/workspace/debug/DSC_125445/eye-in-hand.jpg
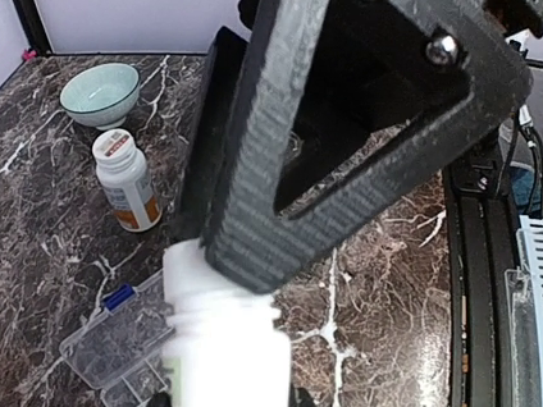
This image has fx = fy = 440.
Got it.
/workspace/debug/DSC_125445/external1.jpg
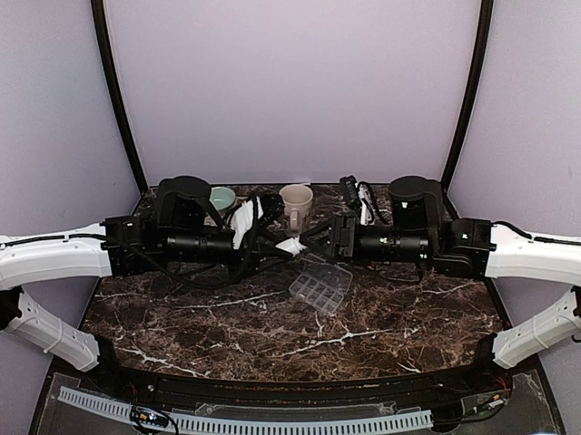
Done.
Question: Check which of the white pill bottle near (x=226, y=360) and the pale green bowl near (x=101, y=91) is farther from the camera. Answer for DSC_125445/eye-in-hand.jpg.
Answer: pale green bowl

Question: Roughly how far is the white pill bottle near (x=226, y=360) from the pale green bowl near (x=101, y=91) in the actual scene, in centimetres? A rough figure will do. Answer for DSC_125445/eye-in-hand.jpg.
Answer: 55

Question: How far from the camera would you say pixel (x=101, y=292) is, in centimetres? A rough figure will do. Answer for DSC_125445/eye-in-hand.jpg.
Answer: 40

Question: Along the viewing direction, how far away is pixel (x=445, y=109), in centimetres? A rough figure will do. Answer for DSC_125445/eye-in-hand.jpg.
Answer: 9

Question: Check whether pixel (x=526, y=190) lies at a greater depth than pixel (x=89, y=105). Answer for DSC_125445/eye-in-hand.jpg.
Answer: no

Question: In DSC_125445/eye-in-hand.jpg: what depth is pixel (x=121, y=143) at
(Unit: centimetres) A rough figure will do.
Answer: 38

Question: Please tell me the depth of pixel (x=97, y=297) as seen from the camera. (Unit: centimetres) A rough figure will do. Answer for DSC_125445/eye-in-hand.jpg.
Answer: 40

